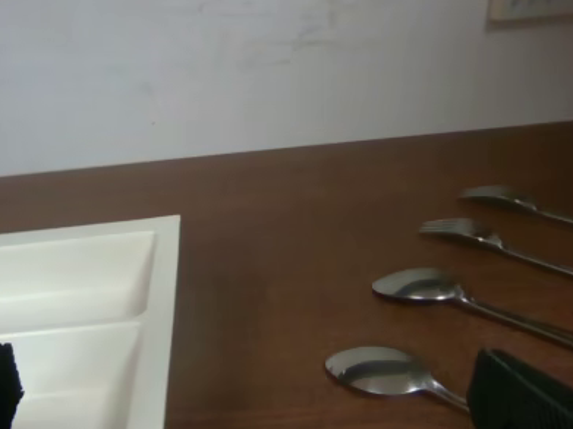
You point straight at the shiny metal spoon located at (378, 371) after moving 4 inches to the right and 6 inches down.
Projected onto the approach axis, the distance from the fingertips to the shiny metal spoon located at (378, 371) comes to 6 inches.
